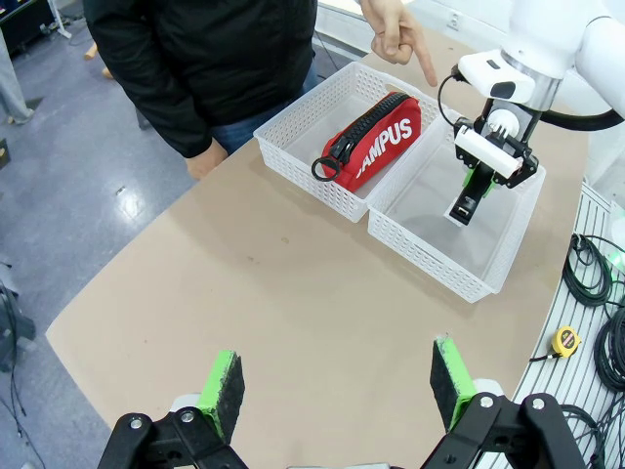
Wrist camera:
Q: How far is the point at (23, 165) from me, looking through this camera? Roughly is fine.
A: around 177 cm
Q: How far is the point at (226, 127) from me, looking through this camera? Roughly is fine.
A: around 68 cm
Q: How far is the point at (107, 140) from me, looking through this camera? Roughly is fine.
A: around 185 cm
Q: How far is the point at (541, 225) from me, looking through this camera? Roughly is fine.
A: around 55 cm
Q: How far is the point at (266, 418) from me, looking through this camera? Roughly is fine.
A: around 40 cm
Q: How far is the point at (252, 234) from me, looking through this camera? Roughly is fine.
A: around 53 cm
